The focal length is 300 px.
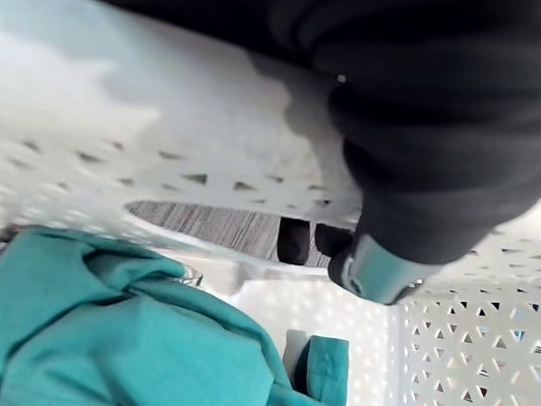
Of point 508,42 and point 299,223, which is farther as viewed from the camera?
point 299,223

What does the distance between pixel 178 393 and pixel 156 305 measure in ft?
0.121

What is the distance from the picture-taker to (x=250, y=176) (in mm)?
69

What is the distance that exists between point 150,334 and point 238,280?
9.1cm

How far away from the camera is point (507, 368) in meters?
0.167

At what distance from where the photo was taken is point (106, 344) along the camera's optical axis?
0.388 feet

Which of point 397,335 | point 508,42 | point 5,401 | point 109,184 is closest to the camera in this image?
point 508,42

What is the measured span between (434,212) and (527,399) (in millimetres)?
181

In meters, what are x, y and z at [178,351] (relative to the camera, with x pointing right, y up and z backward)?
(-0.038, -0.062, -0.125)

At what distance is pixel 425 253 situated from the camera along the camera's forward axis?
0.201 feet

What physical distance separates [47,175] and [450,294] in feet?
0.785

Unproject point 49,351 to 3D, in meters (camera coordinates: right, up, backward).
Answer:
(-0.083, -0.056, -0.114)

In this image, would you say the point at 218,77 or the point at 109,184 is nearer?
the point at 218,77

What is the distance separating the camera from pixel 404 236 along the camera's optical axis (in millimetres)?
59

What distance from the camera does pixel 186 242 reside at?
0.461 ft

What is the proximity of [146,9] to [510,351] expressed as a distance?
233 millimetres

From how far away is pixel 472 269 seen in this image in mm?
137

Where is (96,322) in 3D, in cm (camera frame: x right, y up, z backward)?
(-7.0, -4.8, -12.2)

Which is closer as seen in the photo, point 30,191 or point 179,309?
point 30,191

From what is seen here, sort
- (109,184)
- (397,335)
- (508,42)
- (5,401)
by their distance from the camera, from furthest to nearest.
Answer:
(397,335) → (5,401) → (109,184) → (508,42)

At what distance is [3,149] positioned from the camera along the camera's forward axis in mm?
69

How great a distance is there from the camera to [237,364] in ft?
0.434

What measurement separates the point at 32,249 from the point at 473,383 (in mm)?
255
